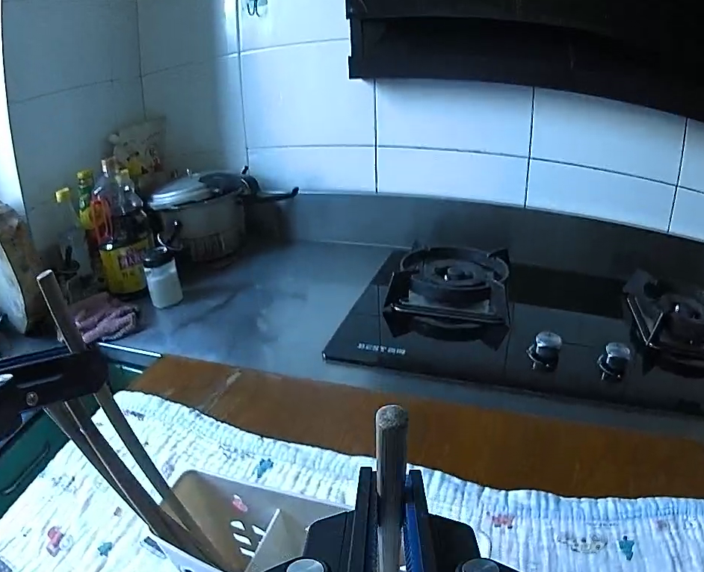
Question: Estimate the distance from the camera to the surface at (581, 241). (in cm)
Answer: about 88.2 cm

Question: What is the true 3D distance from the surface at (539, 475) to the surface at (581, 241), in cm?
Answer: about 62.2 cm

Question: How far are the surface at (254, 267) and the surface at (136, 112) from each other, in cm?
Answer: about 59.8 cm

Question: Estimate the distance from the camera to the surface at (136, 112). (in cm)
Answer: about 109.8 cm

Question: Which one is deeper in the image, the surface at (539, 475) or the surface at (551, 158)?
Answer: the surface at (551, 158)

